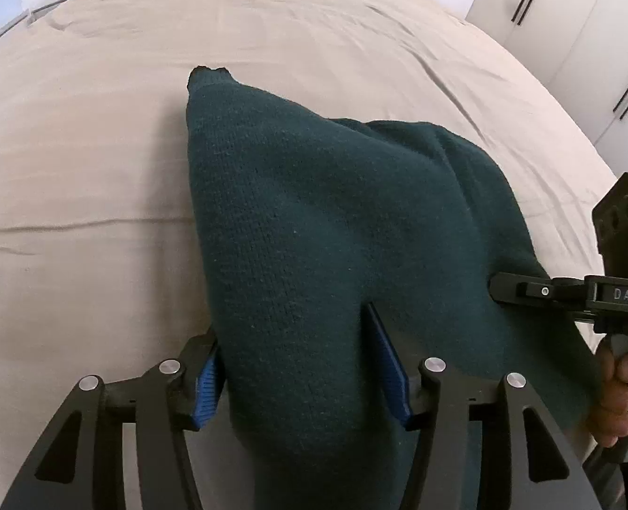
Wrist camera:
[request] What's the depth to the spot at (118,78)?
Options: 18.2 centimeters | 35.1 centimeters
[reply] 18.2 centimeters
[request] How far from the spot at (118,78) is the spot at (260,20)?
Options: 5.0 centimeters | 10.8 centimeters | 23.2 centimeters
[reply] 23.2 centimeters
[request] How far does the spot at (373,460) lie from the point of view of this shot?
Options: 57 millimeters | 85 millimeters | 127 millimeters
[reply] 85 millimeters
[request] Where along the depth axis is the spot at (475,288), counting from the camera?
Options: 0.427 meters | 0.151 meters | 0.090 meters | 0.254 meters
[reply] 0.151 meters
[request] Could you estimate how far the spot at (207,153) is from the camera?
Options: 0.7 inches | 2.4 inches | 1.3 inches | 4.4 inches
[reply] 4.4 inches
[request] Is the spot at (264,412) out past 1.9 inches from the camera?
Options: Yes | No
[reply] Yes
